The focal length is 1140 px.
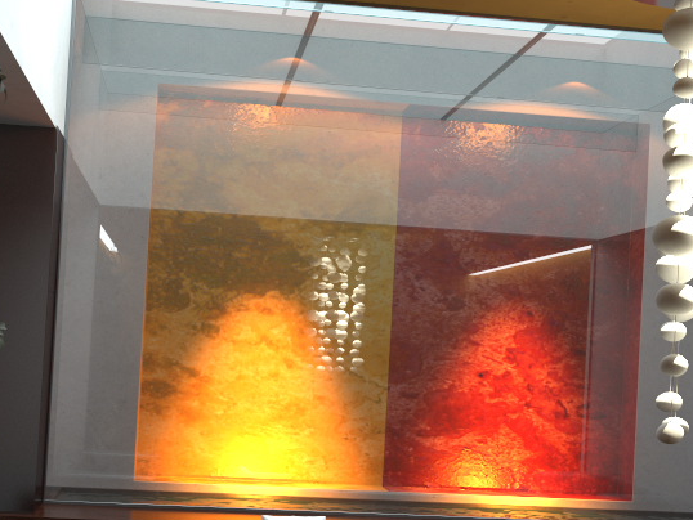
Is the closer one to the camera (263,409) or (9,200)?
(9,200)

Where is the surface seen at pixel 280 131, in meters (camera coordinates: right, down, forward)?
(-0.45, -0.87, 7.80)

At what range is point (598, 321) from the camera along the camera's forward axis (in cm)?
803

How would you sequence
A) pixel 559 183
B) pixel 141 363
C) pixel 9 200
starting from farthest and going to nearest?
pixel 559 183 > pixel 141 363 > pixel 9 200

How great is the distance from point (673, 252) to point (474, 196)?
4728 millimetres

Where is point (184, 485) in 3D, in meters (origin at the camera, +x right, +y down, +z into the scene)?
(-1.08, 1.51, 7.54)

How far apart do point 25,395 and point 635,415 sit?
415cm

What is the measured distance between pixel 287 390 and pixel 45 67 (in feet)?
8.69

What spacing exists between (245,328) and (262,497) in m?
1.14

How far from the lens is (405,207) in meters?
7.89

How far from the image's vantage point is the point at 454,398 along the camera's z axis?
25.7ft

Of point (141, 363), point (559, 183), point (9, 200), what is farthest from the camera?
point (559, 183)

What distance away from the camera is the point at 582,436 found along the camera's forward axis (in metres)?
7.96

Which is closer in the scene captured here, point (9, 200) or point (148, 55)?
point (9, 200)

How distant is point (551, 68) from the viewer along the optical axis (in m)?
8.11

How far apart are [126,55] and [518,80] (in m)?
2.70

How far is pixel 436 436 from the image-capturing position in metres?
7.80

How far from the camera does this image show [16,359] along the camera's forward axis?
6975mm

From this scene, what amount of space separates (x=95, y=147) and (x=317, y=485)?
271 centimetres

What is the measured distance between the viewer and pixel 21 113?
6.73 m

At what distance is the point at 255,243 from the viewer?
7.72 metres

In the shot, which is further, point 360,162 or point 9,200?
point 360,162

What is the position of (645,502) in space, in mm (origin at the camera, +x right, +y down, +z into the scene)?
(2099, 1703, 7985)
